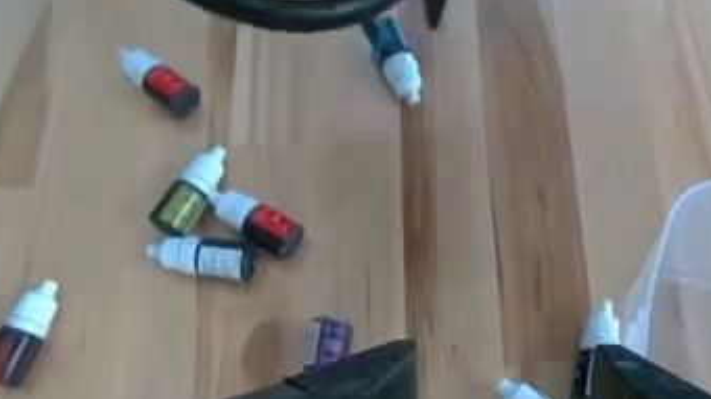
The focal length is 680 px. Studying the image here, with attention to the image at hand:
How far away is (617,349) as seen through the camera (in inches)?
3.81

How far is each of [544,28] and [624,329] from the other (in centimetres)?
17.3

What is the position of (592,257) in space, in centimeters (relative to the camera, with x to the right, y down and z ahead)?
(11.4, 2.8, 31.2)

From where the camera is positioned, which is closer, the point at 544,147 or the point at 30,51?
the point at 544,147

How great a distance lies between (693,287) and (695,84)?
4.57 inches

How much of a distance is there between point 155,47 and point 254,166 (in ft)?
0.304

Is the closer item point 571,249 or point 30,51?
point 571,249

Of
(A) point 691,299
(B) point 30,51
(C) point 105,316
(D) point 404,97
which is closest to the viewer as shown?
(A) point 691,299

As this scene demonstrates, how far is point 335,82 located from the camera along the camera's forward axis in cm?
36.8

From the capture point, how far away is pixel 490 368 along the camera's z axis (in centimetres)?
29.5

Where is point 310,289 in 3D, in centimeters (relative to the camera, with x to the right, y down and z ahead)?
(-2.0, 4.2, 32.0)

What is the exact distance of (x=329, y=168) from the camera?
1.137 feet

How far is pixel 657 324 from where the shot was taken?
29.5 cm

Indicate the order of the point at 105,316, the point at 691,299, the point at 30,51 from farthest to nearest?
1. the point at 30,51
2. the point at 105,316
3. the point at 691,299

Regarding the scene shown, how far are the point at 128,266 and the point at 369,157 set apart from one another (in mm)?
125

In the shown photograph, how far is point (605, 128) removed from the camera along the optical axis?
0.343 m

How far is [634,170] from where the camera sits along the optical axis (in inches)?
13.00

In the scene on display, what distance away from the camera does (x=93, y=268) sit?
33.5 cm

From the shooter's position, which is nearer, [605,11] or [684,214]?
[684,214]

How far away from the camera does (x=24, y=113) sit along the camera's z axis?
37.6 centimetres

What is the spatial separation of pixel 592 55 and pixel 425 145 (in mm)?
107

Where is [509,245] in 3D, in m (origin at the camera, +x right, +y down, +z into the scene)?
(0.074, 0.022, 0.319)

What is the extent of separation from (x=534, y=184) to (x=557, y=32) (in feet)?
0.313
